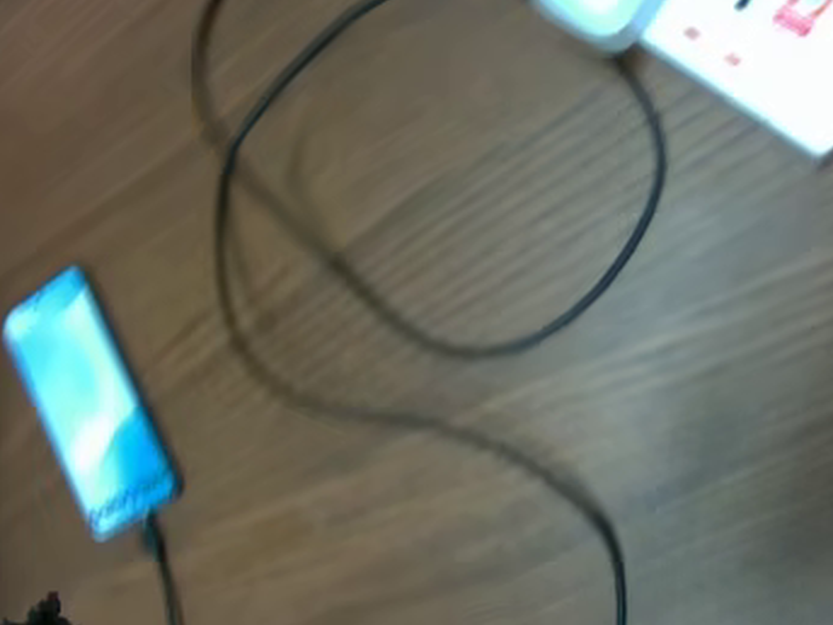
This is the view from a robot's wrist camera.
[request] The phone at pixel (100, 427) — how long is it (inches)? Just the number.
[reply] 6.4
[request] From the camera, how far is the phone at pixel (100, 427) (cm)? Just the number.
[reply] 49.0
